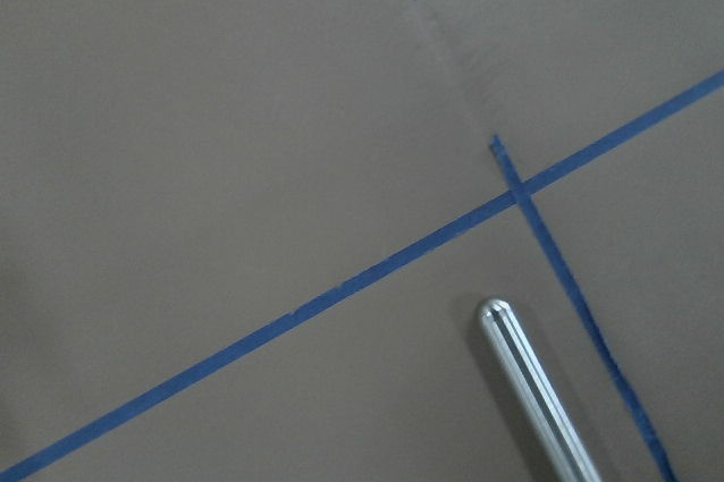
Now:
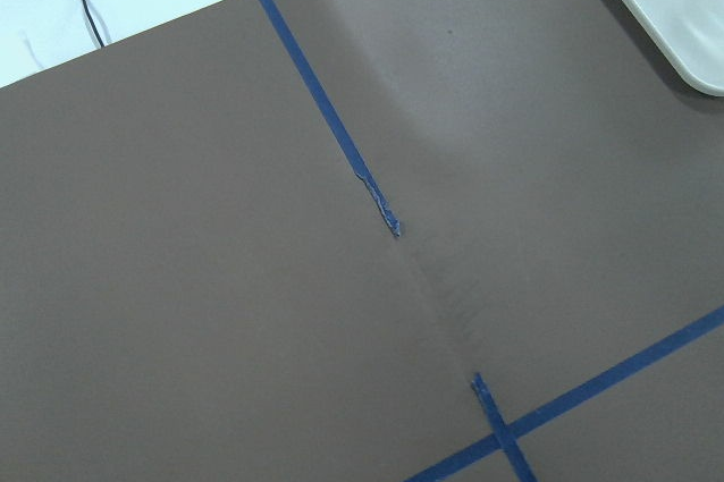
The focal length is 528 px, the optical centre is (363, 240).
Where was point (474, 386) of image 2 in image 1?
[492, 147]
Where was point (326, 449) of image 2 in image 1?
[352, 210]
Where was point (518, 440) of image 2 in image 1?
[532, 195]
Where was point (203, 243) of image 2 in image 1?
[204, 5]
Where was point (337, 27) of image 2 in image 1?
out of view
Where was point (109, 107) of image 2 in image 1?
out of view
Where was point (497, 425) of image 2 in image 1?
[513, 183]
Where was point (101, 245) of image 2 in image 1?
[89, 9]
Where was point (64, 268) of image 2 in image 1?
[52, 36]
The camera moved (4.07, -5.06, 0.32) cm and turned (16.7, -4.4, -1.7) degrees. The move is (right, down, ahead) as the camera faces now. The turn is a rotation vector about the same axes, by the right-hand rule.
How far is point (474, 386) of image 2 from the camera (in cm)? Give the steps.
Same point in image 1: (492, 147)
Lens distortion: small
Without the rotation = (492, 147) rotated by (-16.7, 4.4, 1.7) degrees = (535, 306)
Parallax in y = 306 − 386 = -80 px
Pixels from centre = 306 − 240 = 66 px
Depth = (focal length × move down − pixels from centre × move ahead) / parallax = (528 × (-5.06) − 66 × 0.32) / (-80) = (-2671.68 − 21.12) / (-80) = -2692.8 / (-80) = 33.7 cm
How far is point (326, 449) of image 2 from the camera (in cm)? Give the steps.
Same point in image 1: (352, 210)
Lens distortion: small
Without the rotation = (352, 210) rotated by (-16.7, 4.4, 1.7) degrees = (392, 367)
Parallax in y = 367 − 449 = -82 px
Pixels from centre = 367 − 240 = 127 px
Depth = (focal length × move down − pixels from centre × move ahead) / parallax = (528 × (-5.06) − 127 × 0.32) / (-82) = (-2671.68 − 40.64) / (-82) = -2712.32 / (-82) = 33.1 cm
